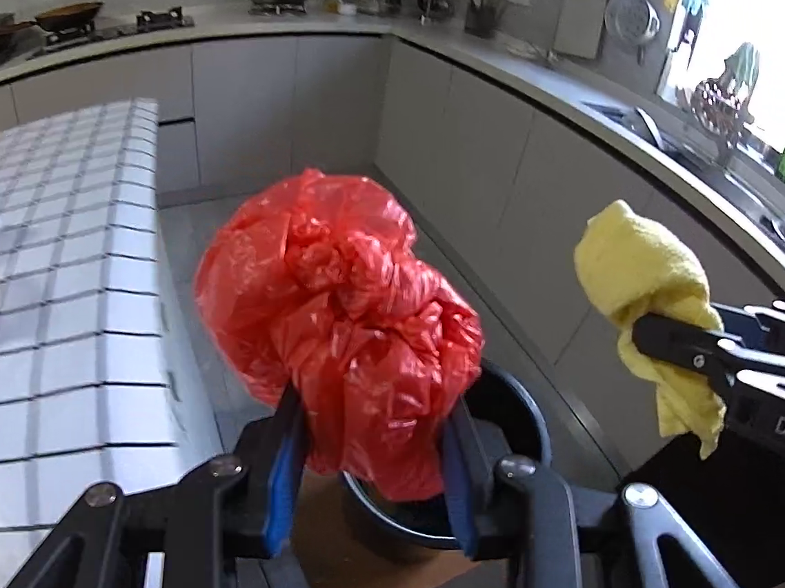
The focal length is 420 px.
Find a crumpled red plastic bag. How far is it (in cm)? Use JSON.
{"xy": [341, 307], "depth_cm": 10.6}
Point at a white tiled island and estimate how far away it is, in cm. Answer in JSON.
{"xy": [58, 307], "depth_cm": 22.3}
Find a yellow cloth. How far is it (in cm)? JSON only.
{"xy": [648, 286], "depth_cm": 14.1}
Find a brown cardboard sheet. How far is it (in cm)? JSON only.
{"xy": [368, 575], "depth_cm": 47.7}
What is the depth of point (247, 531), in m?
0.06
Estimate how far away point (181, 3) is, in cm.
156.8
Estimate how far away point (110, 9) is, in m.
1.41
